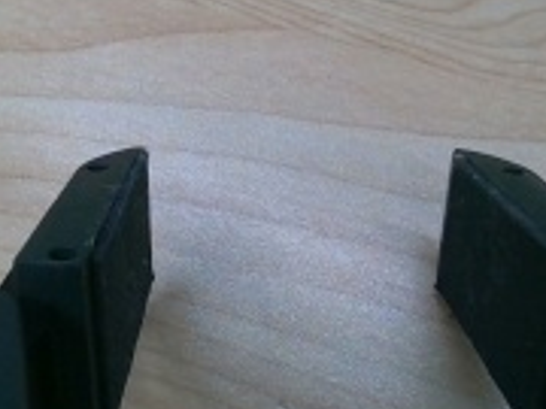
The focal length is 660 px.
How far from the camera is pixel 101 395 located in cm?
7.5

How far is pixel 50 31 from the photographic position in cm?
14.2

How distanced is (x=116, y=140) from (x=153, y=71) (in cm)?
1.8

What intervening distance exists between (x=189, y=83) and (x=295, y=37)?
0.02m

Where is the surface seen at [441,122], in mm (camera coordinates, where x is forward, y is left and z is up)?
(126, -32, 16)

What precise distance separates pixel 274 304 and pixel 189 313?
0.047ft

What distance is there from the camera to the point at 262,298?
0.366 feet

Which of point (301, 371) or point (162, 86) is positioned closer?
point (301, 371)

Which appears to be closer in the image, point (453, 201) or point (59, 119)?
point (453, 201)

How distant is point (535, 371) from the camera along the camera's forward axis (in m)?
0.07

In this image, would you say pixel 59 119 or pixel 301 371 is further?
pixel 59 119

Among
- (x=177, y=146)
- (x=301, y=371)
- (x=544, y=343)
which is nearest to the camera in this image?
(x=544, y=343)

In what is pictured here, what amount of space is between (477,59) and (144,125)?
0.223ft

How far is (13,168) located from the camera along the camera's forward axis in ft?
0.41

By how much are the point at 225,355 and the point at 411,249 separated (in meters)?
0.04

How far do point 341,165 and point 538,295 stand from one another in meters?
0.06

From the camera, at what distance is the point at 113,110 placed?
13.1 cm

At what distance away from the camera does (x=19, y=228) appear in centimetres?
11.9

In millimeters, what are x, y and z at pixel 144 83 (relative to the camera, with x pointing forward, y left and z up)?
(134, 27, 25)

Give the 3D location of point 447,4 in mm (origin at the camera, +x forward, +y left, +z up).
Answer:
(140, -37, 43)

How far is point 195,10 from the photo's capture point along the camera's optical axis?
0.14m

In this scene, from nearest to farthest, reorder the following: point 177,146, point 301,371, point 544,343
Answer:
point 544,343
point 301,371
point 177,146

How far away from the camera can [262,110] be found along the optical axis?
12.9 centimetres
